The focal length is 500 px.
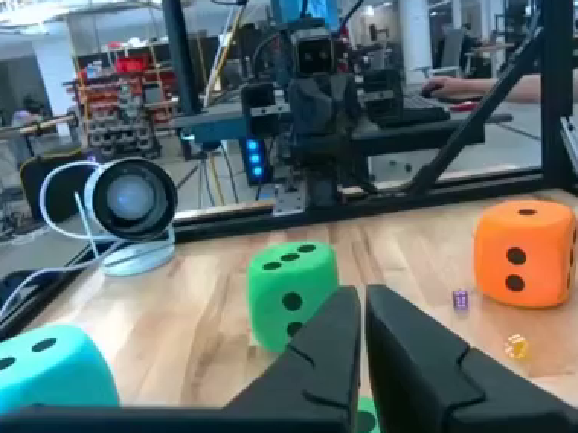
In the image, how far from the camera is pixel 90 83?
4.72m

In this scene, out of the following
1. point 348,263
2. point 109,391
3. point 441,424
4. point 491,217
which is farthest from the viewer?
point 348,263

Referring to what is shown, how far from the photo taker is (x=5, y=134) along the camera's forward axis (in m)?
4.20

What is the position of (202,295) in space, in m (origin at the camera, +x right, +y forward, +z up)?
(-0.101, 0.585, -0.092)

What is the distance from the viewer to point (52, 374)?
1.085 feet

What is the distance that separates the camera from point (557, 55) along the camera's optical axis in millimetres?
674

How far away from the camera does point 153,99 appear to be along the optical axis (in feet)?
15.80

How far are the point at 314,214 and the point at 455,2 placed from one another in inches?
168.84

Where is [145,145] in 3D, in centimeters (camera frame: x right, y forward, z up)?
(-135.2, 476.2, 67.3)

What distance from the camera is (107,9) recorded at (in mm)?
4881

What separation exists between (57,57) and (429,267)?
207.15 inches

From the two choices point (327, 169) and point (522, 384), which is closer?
point (522, 384)

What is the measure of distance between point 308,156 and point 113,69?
452.6cm

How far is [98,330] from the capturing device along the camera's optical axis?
1.783 ft

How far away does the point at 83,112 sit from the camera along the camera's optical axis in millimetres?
4732

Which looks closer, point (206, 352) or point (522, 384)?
point (522, 384)

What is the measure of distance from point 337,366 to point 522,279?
41.6cm

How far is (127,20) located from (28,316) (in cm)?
495.1

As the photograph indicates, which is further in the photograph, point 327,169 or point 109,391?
point 327,169

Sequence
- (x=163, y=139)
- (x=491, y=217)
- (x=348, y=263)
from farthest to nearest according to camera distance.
(x=163, y=139) > (x=348, y=263) > (x=491, y=217)

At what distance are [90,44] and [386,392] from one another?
556.2 cm

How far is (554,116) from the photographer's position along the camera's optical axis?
2.303ft

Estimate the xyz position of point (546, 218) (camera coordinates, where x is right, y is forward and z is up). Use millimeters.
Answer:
(229, 424, -2)
